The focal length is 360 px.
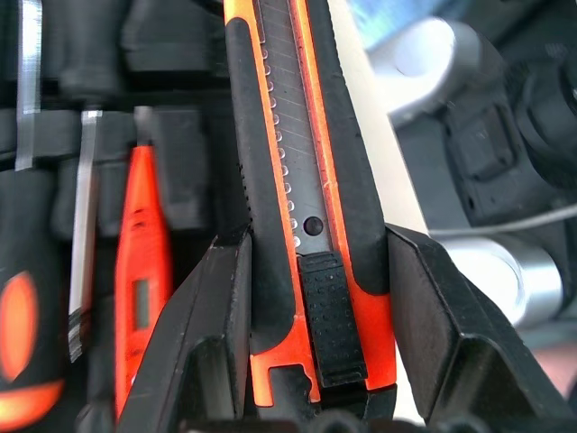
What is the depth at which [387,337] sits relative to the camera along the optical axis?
3.60 inches

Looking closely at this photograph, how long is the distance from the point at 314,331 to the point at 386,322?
1.9cm

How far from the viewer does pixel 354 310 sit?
0.09m

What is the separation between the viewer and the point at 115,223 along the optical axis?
131mm

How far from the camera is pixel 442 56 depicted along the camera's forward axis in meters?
0.33

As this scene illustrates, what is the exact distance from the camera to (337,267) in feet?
0.32

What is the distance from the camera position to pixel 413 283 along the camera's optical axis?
0.08 meters

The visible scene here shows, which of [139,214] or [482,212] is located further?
[482,212]

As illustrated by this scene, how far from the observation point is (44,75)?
14.6cm

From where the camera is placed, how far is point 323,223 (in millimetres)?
102

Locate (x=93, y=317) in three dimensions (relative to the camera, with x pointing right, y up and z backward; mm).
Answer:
(-67, -35, -123)

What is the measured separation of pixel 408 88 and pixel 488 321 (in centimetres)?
33.5

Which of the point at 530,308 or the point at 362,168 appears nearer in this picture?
the point at 362,168

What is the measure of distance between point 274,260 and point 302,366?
0.03 metres

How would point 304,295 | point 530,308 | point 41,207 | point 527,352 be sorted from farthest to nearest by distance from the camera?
point 530,308, point 41,207, point 304,295, point 527,352

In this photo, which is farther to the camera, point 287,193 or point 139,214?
point 139,214

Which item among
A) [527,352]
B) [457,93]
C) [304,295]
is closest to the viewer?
[527,352]

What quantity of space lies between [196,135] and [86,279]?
0.210 ft

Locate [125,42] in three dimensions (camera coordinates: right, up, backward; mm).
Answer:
(-68, 73, -148)

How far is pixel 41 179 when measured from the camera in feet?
0.42

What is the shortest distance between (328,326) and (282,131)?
0.06 metres

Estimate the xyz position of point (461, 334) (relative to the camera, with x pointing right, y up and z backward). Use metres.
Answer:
(0.029, -0.020, -0.060)

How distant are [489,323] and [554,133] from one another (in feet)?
0.90
